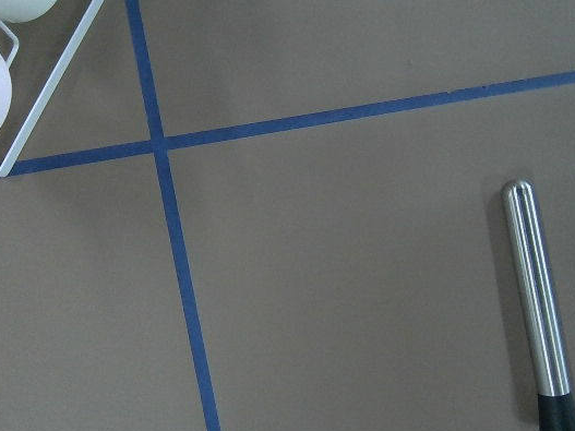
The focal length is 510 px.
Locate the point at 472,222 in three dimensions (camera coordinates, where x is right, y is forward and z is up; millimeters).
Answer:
(152, 411, -5)

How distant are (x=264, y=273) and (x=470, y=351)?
181 millimetres

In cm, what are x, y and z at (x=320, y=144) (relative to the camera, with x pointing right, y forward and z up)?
(2.6, 39.9, 5.6)

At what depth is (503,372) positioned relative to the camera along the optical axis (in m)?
0.412

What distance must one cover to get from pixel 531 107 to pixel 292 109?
20.1cm

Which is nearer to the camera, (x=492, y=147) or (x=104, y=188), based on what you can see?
(x=104, y=188)

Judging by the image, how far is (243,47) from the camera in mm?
394

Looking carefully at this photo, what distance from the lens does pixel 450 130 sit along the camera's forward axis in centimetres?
41.0

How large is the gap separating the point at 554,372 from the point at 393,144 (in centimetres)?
22.4

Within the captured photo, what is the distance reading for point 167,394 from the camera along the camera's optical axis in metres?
0.384

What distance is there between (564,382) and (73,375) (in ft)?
1.247

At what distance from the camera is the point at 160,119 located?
1.270 ft

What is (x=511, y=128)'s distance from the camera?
1.363ft

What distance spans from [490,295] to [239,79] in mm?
266

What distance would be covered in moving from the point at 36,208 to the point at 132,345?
0.399 feet

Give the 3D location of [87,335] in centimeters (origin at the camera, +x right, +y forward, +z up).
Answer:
(-14.7, 37.9, -8.8)

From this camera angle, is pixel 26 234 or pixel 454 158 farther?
pixel 454 158

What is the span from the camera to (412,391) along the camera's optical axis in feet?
1.324

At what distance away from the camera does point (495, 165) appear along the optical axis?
0.413 meters

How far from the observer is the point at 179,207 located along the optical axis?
1.271 ft
